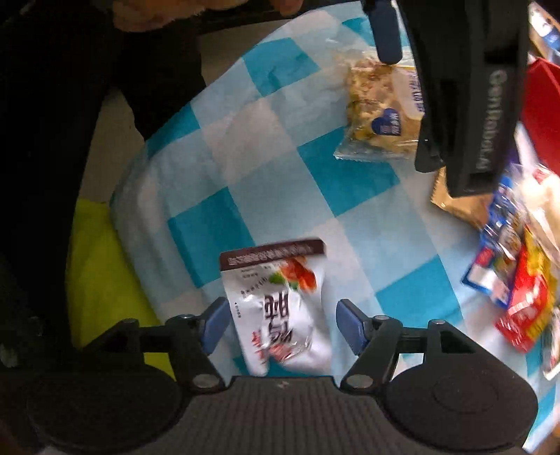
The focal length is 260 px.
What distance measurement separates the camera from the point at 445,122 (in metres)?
0.074

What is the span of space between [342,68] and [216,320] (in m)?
0.200

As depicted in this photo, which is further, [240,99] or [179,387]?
[240,99]

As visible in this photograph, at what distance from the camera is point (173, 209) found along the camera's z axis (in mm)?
184

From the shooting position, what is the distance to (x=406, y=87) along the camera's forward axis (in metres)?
0.154

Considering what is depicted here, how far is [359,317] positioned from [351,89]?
0.531 feet

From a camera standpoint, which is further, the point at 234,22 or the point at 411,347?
the point at 234,22

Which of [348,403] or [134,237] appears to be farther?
[134,237]

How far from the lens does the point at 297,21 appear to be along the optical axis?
0.600 feet

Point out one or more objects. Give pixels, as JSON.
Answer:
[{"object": "waffle", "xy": [379, 108]}, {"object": "silver-white snack pouch", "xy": [280, 308]}]

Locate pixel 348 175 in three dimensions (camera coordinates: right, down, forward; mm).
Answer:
(47, -48, 177)

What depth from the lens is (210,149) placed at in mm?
183

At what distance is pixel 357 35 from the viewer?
172 mm

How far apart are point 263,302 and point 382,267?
8.8cm

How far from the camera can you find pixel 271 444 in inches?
1.48

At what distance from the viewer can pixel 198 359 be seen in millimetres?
66

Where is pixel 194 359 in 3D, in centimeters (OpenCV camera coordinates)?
(-2.5, 3.3, 6.6)

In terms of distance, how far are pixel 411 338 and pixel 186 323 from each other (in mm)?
83
